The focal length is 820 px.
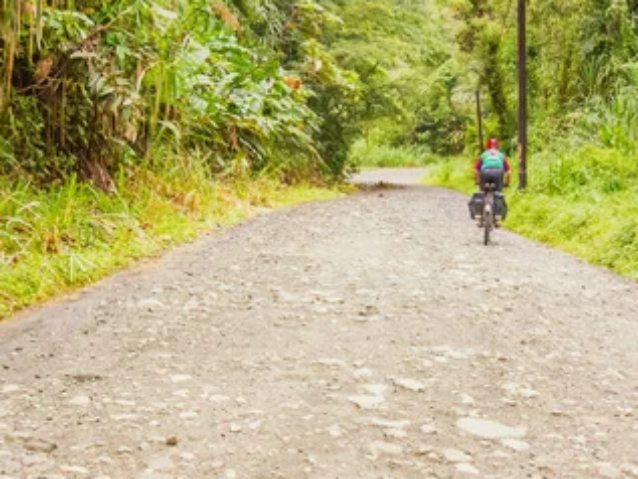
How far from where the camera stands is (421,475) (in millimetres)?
2749

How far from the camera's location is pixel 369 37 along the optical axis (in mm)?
21420

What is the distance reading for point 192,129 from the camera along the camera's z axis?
10.9 meters

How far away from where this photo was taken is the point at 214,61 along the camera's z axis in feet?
38.1

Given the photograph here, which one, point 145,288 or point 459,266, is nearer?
point 145,288

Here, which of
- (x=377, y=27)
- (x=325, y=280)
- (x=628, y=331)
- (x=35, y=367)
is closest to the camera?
(x=35, y=367)

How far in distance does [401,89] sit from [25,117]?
1744cm

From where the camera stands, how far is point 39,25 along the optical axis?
631cm

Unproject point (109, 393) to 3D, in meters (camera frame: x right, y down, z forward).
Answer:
(-0.89, 0.66, 3.53)

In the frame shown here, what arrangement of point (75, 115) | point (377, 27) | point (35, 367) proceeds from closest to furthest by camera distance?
point (35, 367) < point (75, 115) < point (377, 27)

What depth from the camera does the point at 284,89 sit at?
1396 centimetres

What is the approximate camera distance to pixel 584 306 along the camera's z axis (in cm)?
573

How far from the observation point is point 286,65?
705 inches

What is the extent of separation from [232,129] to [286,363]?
869cm

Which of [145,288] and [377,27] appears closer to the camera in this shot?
[145,288]

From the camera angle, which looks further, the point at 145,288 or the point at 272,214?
the point at 272,214

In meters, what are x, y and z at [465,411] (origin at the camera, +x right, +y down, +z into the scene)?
(0.63, 0.73, 3.40)

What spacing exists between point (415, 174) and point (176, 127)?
2882 cm

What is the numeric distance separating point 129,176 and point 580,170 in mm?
7643

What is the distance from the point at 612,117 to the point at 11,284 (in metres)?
10.7

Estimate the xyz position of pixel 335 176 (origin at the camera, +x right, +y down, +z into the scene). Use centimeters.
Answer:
(43, -159, 2076)

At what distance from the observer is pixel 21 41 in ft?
22.9

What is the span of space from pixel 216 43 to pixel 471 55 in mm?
14474
